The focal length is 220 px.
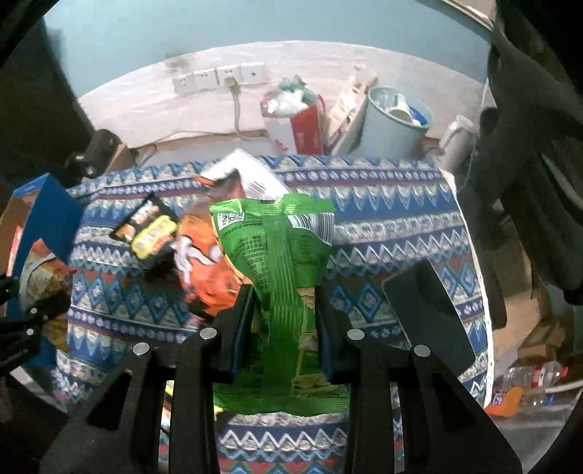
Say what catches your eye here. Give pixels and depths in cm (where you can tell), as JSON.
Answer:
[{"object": "wall socket strip", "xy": [219, 77], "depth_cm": 62.2}, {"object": "green snack bag", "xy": [281, 255], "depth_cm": 10.9}, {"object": "dark chair", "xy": [539, 204]}, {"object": "pale blue bin", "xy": [394, 124], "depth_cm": 54.4}, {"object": "black phone", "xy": [426, 317], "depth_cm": 20.7}]

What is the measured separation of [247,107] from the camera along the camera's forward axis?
750 millimetres

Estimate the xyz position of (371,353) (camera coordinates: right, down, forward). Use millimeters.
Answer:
(30, 40, 64)

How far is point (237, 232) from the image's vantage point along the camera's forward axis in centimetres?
11.7

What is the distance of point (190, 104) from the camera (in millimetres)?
711

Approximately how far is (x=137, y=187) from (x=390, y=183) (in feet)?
1.24

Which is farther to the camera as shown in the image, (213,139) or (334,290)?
(213,139)

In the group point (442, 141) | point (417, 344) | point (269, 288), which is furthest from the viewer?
point (442, 141)

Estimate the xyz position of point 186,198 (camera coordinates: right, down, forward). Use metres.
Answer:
(-0.134, -0.052, 0.291)

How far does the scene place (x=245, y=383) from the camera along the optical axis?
0.287ft

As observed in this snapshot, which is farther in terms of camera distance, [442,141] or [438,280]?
[442,141]

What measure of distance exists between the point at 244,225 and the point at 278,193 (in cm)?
12.3

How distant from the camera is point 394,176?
0.938 ft

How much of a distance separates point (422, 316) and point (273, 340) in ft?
0.67

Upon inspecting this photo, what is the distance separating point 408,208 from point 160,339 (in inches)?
14.27

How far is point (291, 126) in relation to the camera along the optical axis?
1.901ft

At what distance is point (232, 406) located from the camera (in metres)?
0.09

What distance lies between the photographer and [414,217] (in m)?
0.27
